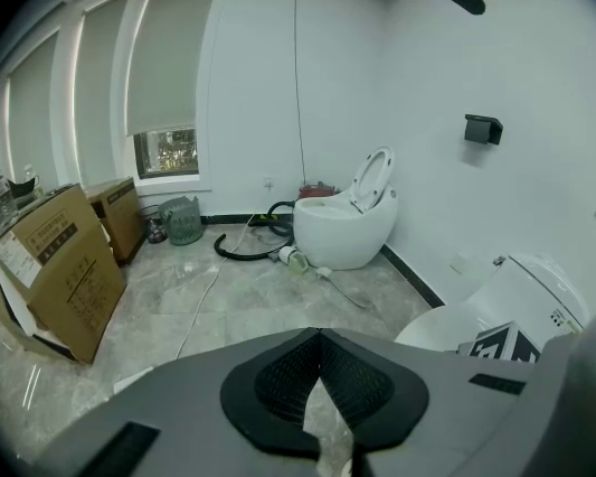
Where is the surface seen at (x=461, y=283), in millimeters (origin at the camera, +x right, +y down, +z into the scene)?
(918, 258, 679)

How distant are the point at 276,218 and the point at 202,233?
0.708 meters

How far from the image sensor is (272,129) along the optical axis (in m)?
1.317

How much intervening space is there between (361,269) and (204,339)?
1.076 m

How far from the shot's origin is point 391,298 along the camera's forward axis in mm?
936

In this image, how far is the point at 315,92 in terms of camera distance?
118.5cm

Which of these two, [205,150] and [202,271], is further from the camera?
[205,150]

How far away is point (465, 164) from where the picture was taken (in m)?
0.614

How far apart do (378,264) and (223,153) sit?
161.5 cm

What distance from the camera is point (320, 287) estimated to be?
1.014m

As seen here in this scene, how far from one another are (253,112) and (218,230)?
1077 mm

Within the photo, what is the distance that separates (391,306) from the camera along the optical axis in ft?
2.902

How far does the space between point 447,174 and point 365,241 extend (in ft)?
2.182

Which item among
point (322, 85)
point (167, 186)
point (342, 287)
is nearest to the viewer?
point (342, 287)

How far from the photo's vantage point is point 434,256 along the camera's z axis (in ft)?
2.861

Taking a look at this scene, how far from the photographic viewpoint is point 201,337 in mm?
678

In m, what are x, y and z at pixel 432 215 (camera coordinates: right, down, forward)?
(0.853, -0.154, 0.877)

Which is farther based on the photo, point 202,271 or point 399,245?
point 399,245

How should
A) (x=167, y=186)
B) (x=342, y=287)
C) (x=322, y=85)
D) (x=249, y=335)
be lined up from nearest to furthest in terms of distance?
1. (x=249, y=335)
2. (x=342, y=287)
3. (x=322, y=85)
4. (x=167, y=186)

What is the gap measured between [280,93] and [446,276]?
1.832m

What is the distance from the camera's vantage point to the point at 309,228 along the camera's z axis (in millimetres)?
986

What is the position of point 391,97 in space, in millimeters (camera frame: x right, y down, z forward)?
(757, -1212, 1054)
